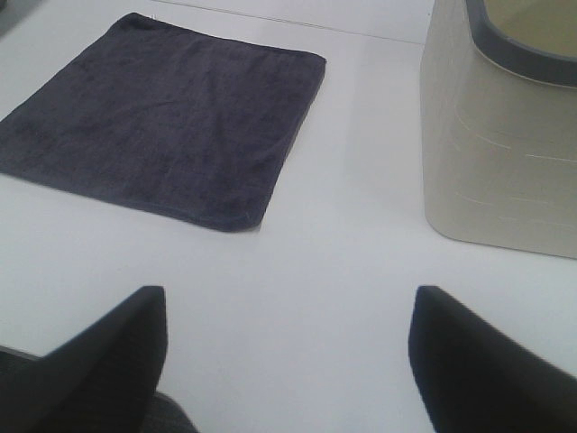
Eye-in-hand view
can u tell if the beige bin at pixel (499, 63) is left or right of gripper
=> Right.
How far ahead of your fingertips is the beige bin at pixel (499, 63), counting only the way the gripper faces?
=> 20.8 cm.
